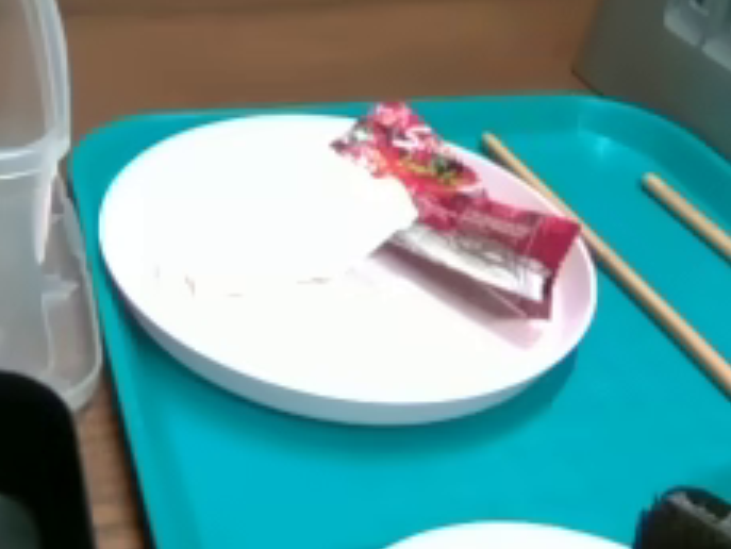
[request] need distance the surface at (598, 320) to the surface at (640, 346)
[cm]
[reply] about 1.8 cm
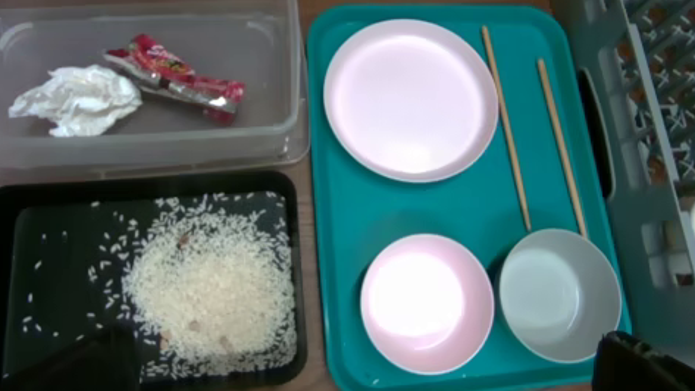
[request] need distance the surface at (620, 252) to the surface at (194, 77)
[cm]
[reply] about 46.6 cm
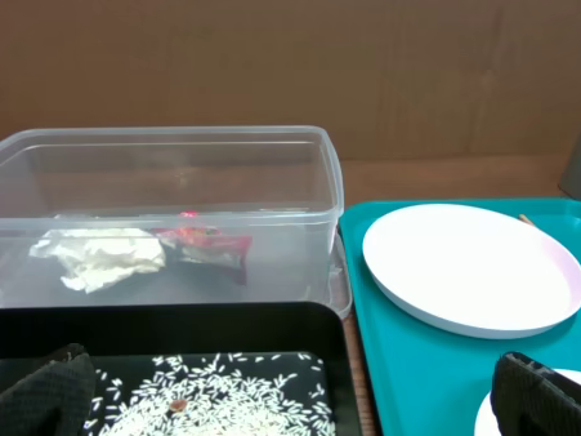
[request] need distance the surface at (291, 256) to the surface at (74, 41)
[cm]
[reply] about 43.7 cm
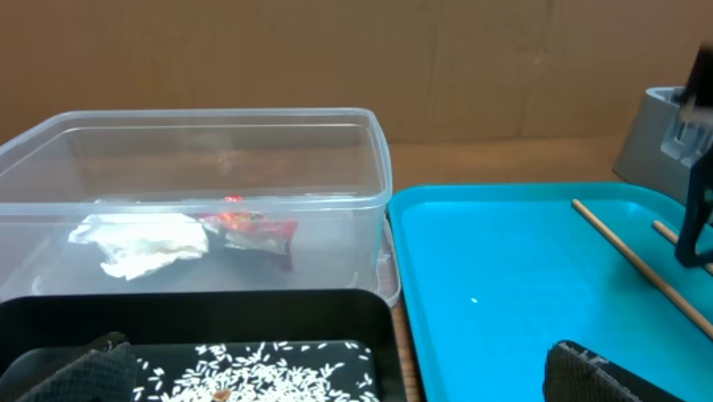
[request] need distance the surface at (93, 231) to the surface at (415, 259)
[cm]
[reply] about 25.4 cm
